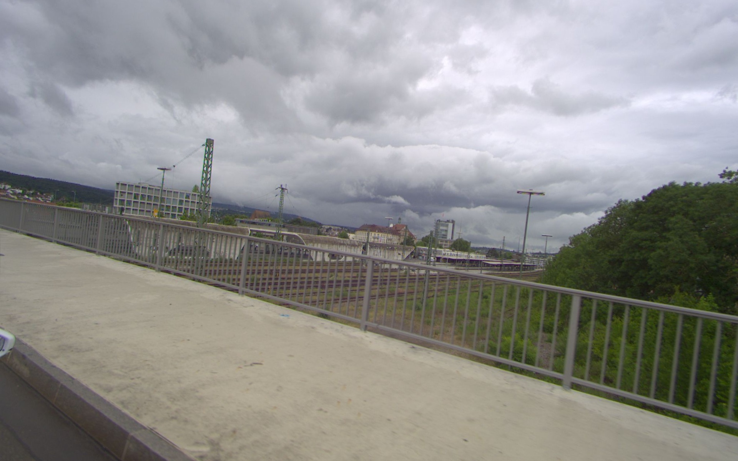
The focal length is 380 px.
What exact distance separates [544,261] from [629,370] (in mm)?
38009

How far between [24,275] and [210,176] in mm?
21235

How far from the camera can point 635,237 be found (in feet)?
139

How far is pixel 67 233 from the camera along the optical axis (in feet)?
32.2

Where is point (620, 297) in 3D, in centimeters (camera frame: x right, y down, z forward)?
(3122, 685, 4736)

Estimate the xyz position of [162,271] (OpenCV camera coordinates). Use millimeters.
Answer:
(-4074, 571, 7407)

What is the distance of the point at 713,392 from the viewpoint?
2260cm

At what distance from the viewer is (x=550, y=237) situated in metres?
60.8

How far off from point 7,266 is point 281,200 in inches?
2605

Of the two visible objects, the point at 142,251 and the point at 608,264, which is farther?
the point at 608,264

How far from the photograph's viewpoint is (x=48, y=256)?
8.92 meters

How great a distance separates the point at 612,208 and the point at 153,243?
64.0m

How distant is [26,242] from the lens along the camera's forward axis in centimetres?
1079

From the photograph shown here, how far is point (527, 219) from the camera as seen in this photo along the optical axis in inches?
922

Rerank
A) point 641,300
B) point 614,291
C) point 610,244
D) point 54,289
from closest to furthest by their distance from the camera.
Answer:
point 54,289 < point 641,300 < point 614,291 < point 610,244

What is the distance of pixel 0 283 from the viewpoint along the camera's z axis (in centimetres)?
599

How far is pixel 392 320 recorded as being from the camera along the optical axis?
1761 inches

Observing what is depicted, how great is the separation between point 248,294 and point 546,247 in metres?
62.7

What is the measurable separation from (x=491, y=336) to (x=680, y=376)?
13155 millimetres

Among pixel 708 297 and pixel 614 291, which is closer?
pixel 708 297

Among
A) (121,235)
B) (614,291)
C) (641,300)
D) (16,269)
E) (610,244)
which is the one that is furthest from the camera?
(610,244)

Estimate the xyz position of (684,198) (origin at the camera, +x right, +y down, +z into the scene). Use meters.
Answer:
(35.79, -4.62, 43.26)

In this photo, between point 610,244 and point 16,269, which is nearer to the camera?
point 16,269
